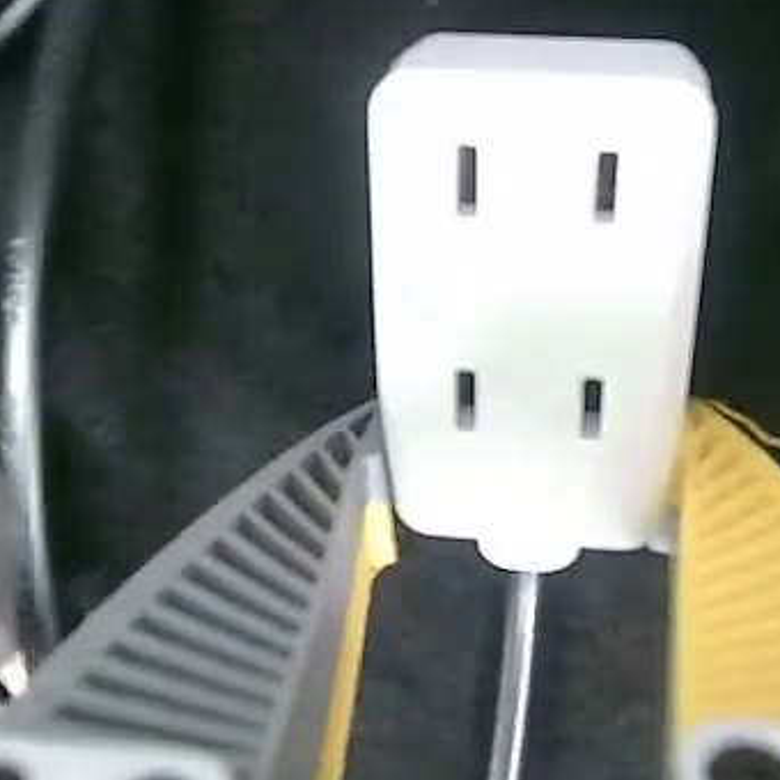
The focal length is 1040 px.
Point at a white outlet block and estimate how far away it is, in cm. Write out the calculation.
Position in the image: (540, 168)
Endpoints: (375, 302), (696, 302)
Apparent span = 696 - 375 = 321 px
Actual span ≈ 2.9 cm
Distance from the camera = focal length * actual span / apparent span = 1040 * 2.9 / 321 = 9.4 cm
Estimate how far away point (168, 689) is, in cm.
8.3
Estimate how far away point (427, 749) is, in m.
0.137
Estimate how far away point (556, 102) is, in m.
0.086
